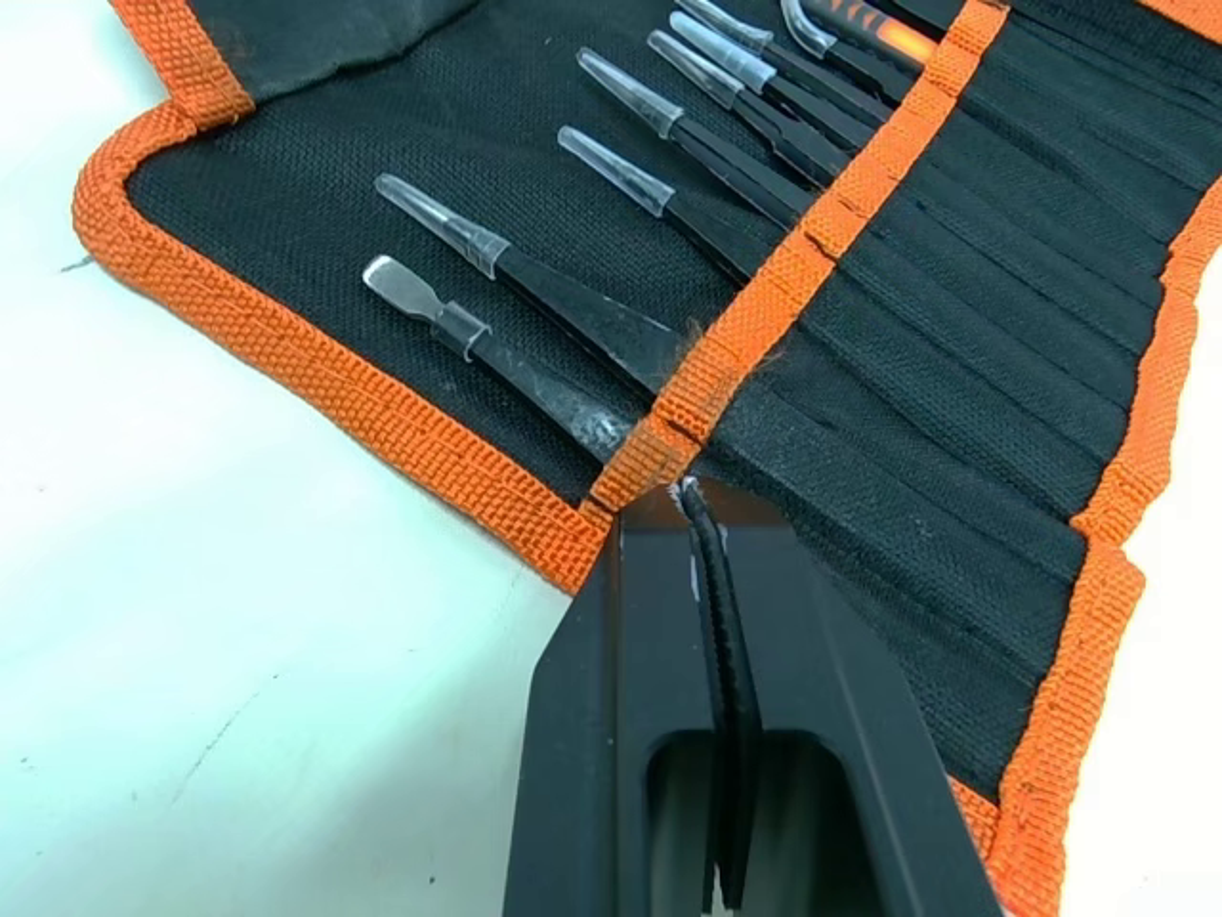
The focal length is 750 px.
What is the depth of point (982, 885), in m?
0.052
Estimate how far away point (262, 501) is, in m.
0.106
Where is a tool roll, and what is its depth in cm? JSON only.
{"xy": [965, 329], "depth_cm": 13.6}
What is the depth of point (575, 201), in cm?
12.8
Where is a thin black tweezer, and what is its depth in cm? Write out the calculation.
Pixel: (774, 195)
Endpoints: (581, 66), (800, 213)
Span in pixels = sqrt((800 - 581)**2 + (213 - 66)**2) = 264 px
Real span ~ 5.2 cm
Distance from the camera = focal length * real span / span in pixels = 750 * 5.2 / 264 = 14.8 cm
